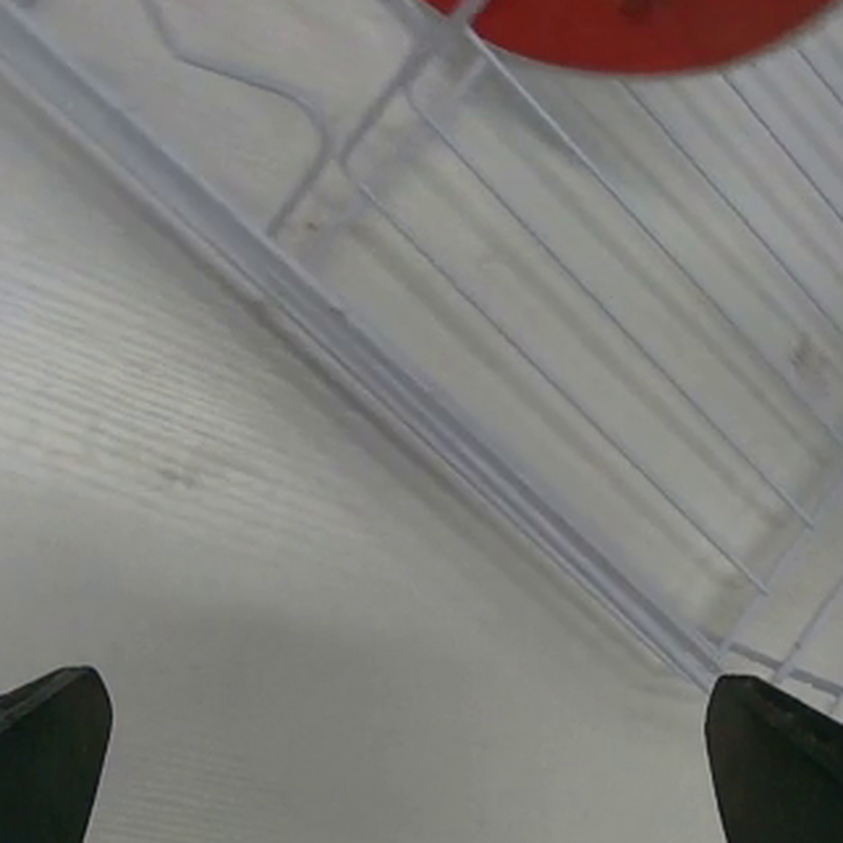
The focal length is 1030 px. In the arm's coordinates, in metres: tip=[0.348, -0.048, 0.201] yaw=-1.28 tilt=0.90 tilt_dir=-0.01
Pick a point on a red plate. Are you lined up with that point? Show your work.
Red plate: at (603, 1)
Where the gripper would land if lowered vertically: (217, 607)
Offset right in the image: about 0.088 m
Offset up in the image: about 0.166 m
Image right, in the arm's axes = (cos(yaw), sin(yaw)) = (cos(-1.28), sin(-1.28)) = (0.287, -0.958)
Image up, in the arm's axes = (-sin(yaw), cos(yaw)) = (0.958, 0.287)
Move = offset right * image right + offset up * image up = 0.088 * (0.287, -0.958) + 0.166 * (0.958, 0.287) = (0.184, -0.037) m
New position = tip + move = (0.348, -0.048) + (0.184, -0.037) = (0.532, -0.085) m
Length of the move = sqrt(0.184^2 + (-0.037)^2) = 0.188 m
Lined up (within 0.02 m)? 0.188 >= 0.02, so no
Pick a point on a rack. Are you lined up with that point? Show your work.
Rack: at (807, 341)
Where the gripper would land if lowered vertically: (217, 607)
Offset right in the image: about 0.218 m
Offset up in the image: about 0.099 m
Image right, in the arm's axes = (cos(yaw), sin(yaw)) = (cos(-1.28), sin(-1.28)) = (0.287, -0.958)
Image up, in the arm's axes = (-sin(yaw), cos(yaw)) = (0.958, 0.287)
Move = offset right * image right + offset up * image up = 0.218 * (0.287, -0.958) + 0.099 * (0.958, 0.287) = (0.157, -0.180) m
New position = tip + move = (0.348, -0.048) + (0.157, -0.180) = (0.505, -0.228) m
Length of the move = sqrt(0.157^2 + (-0.180)^2) = 0.239 m
Lined up (within 0.02 m)? 0.239 >= 0.02, so no
